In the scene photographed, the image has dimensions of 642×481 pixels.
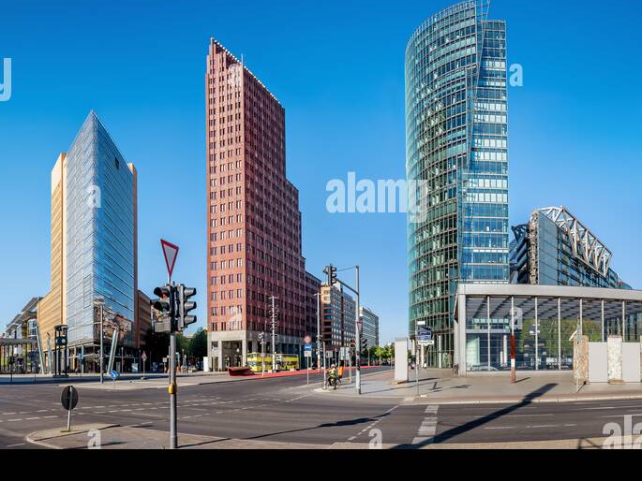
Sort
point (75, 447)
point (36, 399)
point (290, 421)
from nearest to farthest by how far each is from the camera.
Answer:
point (75, 447)
point (290, 421)
point (36, 399)

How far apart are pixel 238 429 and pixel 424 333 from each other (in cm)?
1895

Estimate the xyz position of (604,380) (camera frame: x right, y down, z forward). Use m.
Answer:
(18.18, 9.01, 39.74)

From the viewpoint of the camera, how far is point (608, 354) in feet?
130

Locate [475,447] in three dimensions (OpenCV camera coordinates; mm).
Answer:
(3604, 4827, 14633)

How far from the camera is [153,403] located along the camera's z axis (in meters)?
33.1

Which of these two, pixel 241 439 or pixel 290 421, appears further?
pixel 290 421

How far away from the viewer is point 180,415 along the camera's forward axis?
2610 cm

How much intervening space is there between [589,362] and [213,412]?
25.1m

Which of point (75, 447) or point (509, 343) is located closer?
point (75, 447)

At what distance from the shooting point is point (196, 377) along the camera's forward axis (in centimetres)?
7315

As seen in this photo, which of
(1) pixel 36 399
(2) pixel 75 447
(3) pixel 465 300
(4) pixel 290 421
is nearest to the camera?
(2) pixel 75 447

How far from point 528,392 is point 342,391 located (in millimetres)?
11320

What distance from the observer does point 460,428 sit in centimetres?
1920

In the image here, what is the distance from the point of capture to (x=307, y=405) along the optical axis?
29880 millimetres

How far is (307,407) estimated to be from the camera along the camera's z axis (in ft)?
94.5

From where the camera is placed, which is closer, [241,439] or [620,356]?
[241,439]

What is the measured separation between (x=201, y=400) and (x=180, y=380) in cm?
3108

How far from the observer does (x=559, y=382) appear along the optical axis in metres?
42.5

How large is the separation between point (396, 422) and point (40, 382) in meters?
56.8

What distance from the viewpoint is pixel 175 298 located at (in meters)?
15.8
